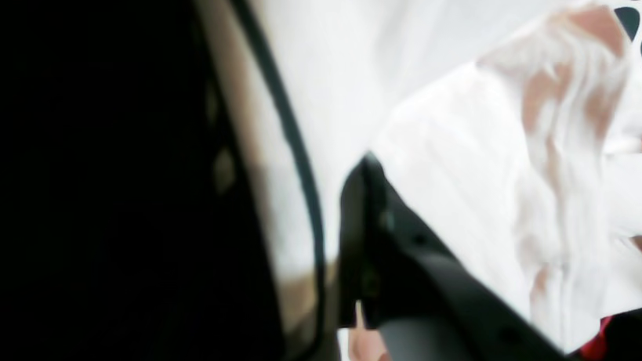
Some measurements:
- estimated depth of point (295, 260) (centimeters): 8.9
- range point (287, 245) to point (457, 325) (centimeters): 3.8
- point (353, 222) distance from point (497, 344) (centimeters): 4.3
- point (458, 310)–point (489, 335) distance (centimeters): 0.6
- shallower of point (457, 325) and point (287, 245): point (457, 325)
